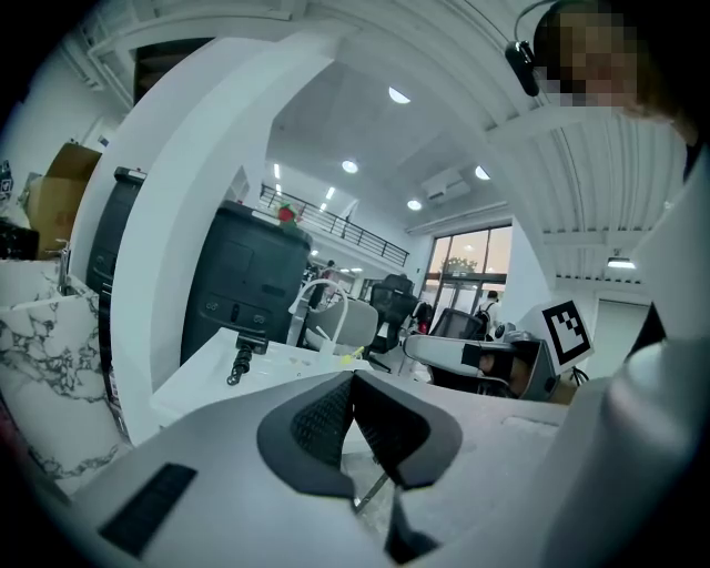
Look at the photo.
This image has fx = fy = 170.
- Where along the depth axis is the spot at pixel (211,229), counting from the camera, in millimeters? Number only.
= 619
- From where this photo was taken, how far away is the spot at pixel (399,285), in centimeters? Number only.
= 175.6
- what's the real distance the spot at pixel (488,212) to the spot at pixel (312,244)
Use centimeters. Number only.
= 591.5
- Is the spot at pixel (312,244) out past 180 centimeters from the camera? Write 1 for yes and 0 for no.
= 0
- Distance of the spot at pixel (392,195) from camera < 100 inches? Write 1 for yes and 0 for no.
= 0
